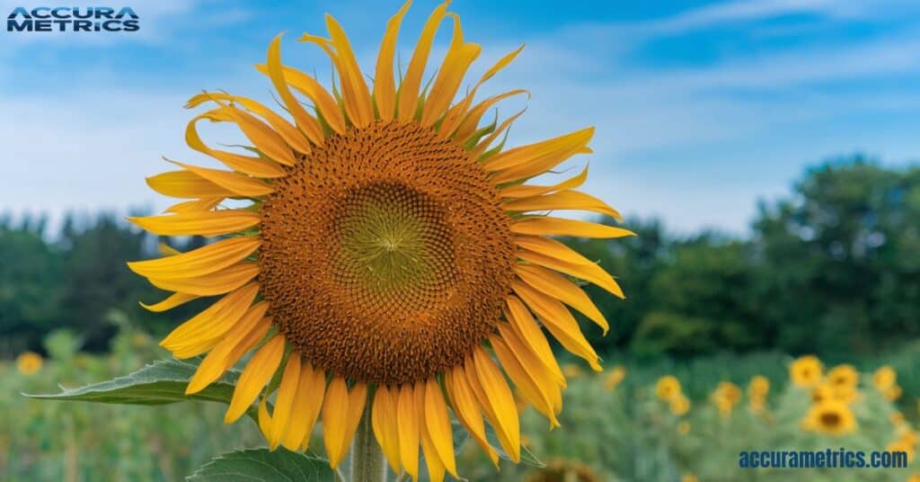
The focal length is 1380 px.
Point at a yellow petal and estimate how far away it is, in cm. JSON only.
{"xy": [199, 259], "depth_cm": 73.2}
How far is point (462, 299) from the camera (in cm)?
76.4
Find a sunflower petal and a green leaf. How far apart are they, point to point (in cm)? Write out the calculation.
Sunflower petal: at (198, 223), depth ≈ 72.6 cm
Green leaf: at (151, 386), depth ≈ 71.7 cm
Offset in the image plane ≈ 8.8 cm
Depth offset = 72.6 - 71.7 = 0.9 cm
Straight-line distance = √(offset in the image plane² + depth offset²) = √(8.8² + 0.9²) = 8.8 cm
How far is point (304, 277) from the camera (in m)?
0.743
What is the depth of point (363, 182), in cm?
75.6
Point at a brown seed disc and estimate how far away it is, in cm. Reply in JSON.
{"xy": [386, 254], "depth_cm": 76.3}
